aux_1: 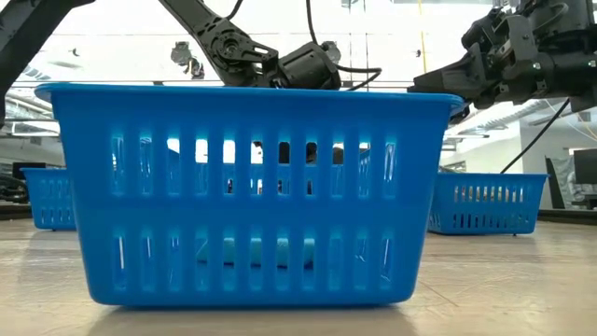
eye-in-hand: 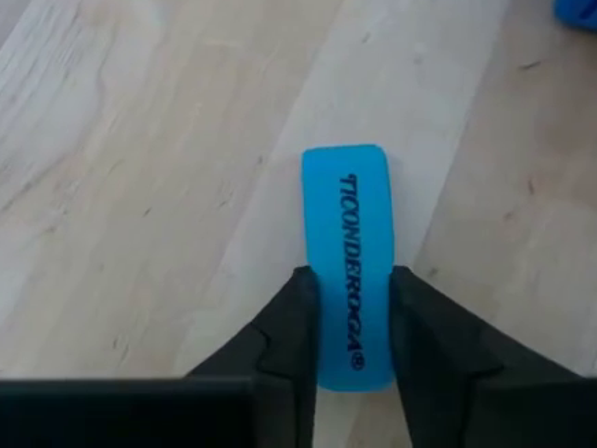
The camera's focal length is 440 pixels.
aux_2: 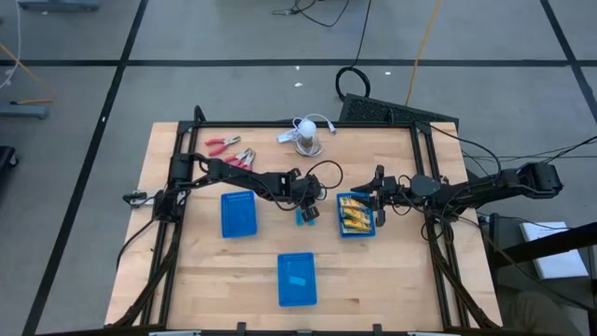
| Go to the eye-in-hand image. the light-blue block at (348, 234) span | 0.06 m |
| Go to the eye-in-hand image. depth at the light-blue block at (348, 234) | 0.10 m |
